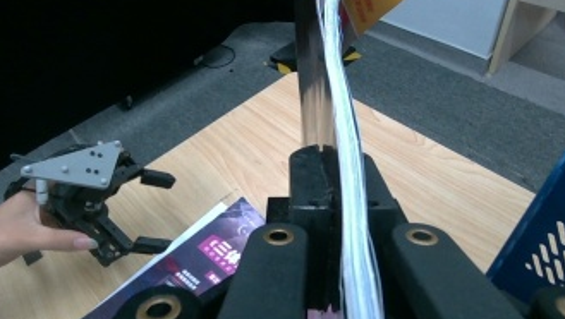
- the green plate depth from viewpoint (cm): green plate not found
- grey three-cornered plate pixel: 79,165
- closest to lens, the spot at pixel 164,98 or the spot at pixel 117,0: spot at pixel 117,0
